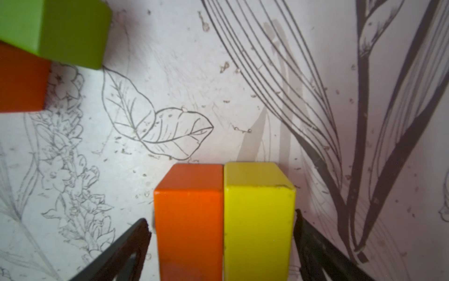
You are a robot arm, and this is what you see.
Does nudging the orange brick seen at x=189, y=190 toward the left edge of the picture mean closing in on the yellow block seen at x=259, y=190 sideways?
no
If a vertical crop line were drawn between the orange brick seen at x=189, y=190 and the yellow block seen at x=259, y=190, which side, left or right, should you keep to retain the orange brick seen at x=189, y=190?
left
